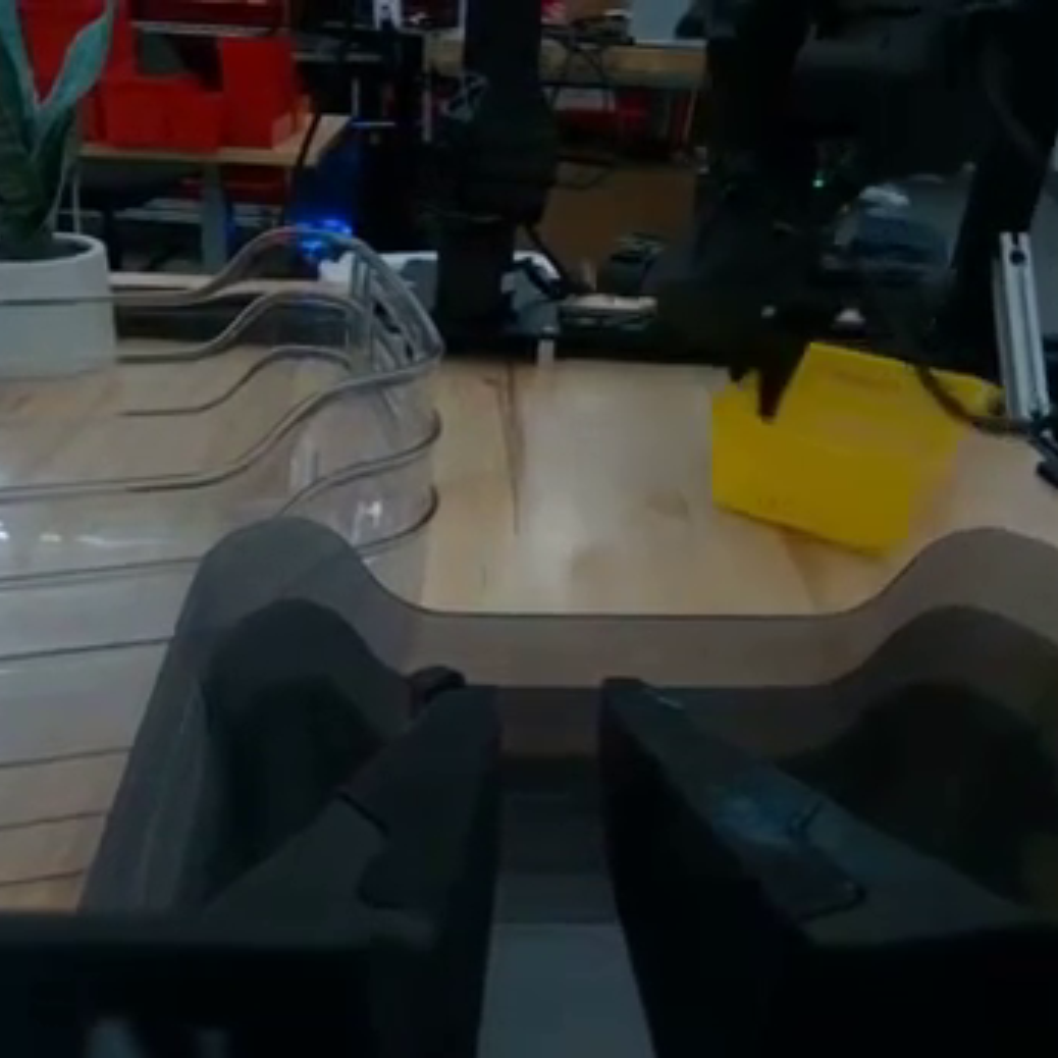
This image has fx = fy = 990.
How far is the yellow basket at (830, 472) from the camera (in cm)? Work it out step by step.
Real size ~ 12.3 cm
Opposite edges: (713, 404), (944, 475)
Size in the image = sqrt((944 - 713)**2 + (475 - 404)**2) = 242 px
Distance from the camera = focal length * real size / size in the image = 990 * 12.3 / 242 = 50.3 cm
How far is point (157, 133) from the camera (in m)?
2.62
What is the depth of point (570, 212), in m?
2.64
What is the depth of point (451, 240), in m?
0.70
